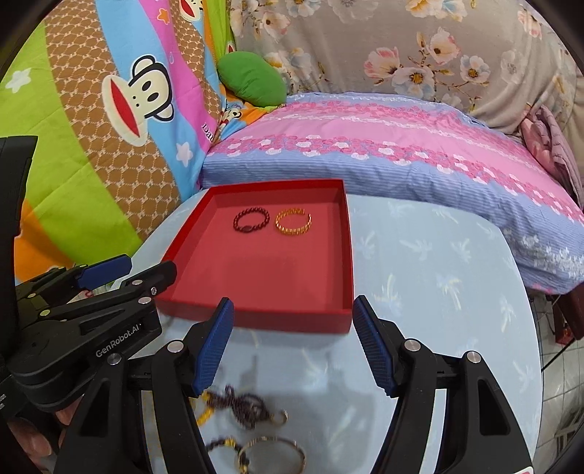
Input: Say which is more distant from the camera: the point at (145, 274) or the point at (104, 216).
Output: The point at (104, 216)
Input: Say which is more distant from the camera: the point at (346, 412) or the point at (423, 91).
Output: The point at (423, 91)
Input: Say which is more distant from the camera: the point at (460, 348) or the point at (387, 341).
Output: The point at (460, 348)
